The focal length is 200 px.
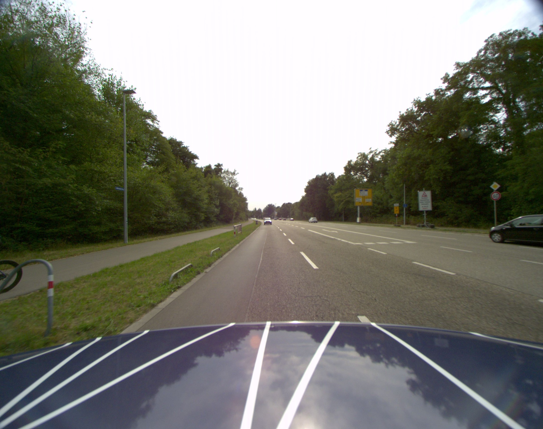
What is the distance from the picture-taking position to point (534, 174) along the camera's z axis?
15.6 metres

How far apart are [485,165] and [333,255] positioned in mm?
26664

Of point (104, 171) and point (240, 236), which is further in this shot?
point (240, 236)

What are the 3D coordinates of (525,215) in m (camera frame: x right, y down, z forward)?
(20.25, 0.10, 16.44)

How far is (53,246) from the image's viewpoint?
9.59 metres

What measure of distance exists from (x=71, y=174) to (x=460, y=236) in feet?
79.2

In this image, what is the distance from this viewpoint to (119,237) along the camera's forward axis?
1290 cm

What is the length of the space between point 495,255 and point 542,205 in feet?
53.6

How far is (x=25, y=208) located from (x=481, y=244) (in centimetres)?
2221

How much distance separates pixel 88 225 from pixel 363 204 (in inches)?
1479

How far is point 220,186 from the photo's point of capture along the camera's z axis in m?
44.0

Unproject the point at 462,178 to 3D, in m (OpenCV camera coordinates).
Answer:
(21.97, -4.12, 23.72)

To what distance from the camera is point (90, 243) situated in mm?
12064

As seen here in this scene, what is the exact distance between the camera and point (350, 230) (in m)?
22.3

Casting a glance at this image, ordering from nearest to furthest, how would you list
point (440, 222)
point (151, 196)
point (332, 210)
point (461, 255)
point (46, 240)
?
1. point (461, 255)
2. point (46, 240)
3. point (151, 196)
4. point (440, 222)
5. point (332, 210)

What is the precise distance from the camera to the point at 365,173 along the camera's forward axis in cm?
5806

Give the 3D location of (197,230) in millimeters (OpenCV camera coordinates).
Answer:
(-9025, 1962, 24567)

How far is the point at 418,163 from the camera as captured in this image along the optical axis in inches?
967

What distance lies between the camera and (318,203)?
7607 centimetres

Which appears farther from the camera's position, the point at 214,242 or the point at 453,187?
the point at 453,187

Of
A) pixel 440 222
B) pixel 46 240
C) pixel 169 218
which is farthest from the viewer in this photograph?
pixel 440 222

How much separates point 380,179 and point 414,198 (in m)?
19.2

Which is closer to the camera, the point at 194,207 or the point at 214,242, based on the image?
the point at 214,242
